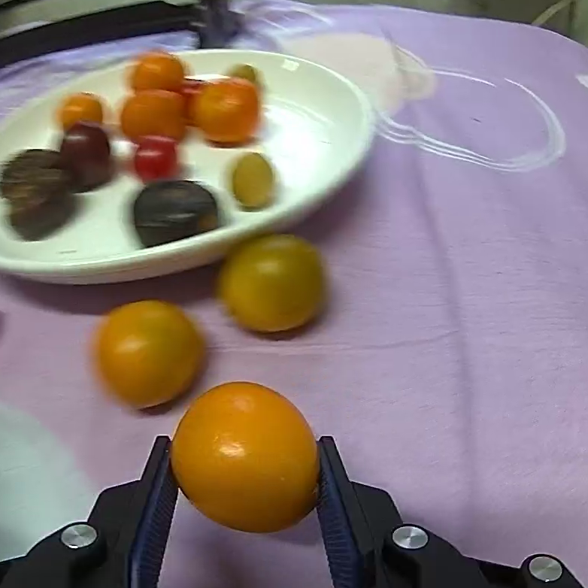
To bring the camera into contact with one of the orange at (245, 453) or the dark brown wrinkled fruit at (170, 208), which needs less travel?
the orange

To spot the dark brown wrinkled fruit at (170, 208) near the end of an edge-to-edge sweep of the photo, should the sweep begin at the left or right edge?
right

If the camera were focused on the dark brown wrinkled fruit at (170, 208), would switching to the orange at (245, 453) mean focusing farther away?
no

